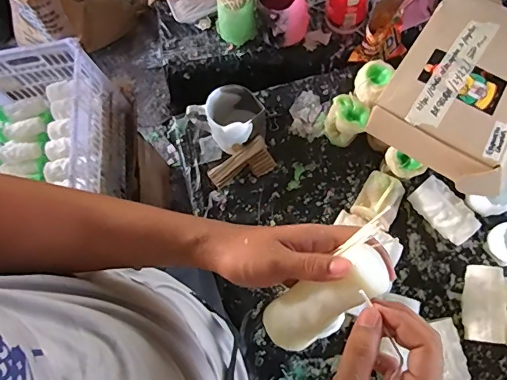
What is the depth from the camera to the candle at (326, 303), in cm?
37.2
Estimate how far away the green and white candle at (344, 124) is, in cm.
77.0
